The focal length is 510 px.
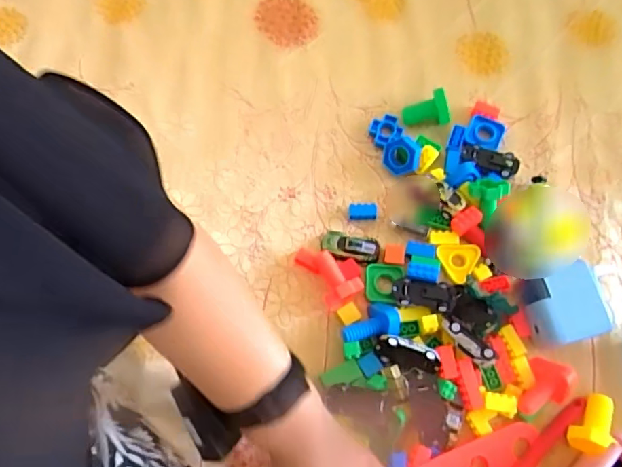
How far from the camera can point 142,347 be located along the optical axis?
20.77 inches

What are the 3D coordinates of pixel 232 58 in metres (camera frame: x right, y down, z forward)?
(-0.104, -0.233, 0.674)

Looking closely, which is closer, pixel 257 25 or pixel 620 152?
pixel 620 152

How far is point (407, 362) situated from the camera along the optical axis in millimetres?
514

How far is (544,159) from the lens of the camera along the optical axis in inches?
24.01

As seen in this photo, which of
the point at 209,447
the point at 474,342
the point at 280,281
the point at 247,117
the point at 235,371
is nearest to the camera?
the point at 235,371

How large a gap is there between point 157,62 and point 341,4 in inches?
10.49

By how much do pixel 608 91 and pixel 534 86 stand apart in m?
0.09

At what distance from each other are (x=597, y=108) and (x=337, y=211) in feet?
1.16

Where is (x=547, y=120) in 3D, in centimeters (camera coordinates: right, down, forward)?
(29.4, -14.0, 63.0)

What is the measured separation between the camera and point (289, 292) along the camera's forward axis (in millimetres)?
566

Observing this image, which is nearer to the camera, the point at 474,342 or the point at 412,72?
the point at 474,342

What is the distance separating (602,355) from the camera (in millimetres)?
540

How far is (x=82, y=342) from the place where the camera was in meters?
0.24

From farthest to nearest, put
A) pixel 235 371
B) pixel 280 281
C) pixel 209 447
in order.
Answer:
pixel 280 281, pixel 209 447, pixel 235 371

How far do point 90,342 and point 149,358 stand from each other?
0.967 ft

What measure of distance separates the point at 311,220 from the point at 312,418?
0.26m

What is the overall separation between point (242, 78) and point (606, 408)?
55.7cm

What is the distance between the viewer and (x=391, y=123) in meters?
0.63

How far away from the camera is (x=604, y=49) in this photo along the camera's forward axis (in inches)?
26.56

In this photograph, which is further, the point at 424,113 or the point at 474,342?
the point at 424,113

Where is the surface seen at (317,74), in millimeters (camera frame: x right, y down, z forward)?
(8, -207, 659)

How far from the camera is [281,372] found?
1.244 feet
